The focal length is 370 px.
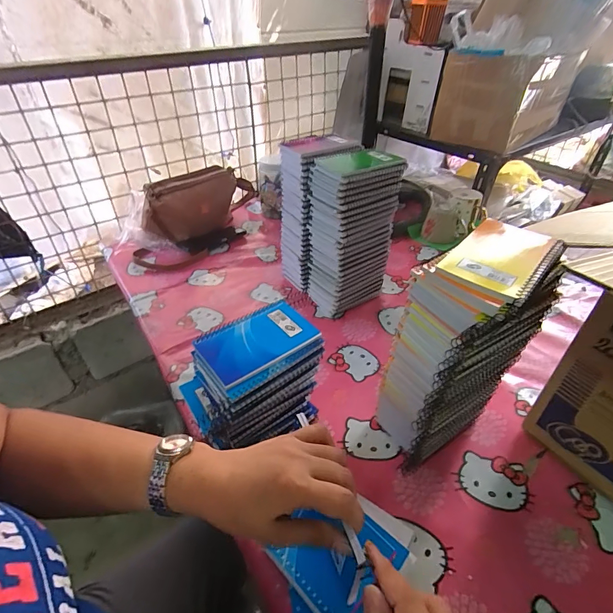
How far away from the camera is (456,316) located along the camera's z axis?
14.47 inches

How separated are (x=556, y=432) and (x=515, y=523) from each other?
0.422 feet

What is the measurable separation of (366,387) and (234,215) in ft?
2.459

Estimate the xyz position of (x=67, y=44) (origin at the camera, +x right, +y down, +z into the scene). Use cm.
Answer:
(-94.9, -103.9, 145.9)

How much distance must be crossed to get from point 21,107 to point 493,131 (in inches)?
43.22

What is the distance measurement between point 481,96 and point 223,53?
25.96 inches

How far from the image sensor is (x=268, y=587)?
41.3 cm

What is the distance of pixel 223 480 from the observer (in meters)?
0.284

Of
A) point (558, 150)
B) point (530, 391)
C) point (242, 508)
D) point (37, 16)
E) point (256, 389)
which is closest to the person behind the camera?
point (242, 508)

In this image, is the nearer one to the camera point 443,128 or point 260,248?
point 260,248

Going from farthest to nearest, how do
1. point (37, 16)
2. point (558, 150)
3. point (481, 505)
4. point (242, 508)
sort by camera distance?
1. point (558, 150)
2. point (37, 16)
3. point (481, 505)
4. point (242, 508)

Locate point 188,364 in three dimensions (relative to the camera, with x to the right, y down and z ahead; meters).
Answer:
(-0.203, 0.099, 0.633)

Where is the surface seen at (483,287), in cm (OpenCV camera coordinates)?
(16.3, -1.7, 34.8)

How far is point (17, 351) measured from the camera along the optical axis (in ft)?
3.101

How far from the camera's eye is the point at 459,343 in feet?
1.145

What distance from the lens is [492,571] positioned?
41.2 cm

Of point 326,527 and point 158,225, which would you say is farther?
point 158,225

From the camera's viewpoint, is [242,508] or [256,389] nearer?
[242,508]

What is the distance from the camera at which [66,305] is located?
1.026m

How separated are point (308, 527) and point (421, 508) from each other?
250mm

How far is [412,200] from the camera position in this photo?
1149 millimetres

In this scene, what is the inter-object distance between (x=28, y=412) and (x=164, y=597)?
0.985 ft

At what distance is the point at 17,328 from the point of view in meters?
0.973
